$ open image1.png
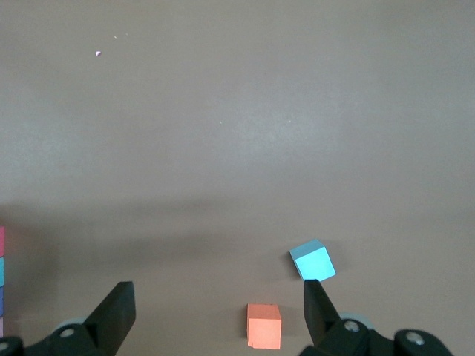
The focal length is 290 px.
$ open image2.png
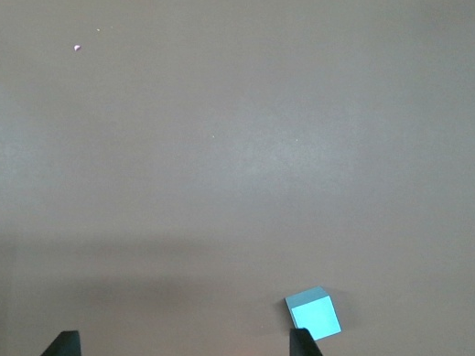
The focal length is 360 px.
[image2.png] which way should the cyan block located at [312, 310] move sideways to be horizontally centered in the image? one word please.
left
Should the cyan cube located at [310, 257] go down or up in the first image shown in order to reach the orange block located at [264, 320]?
down
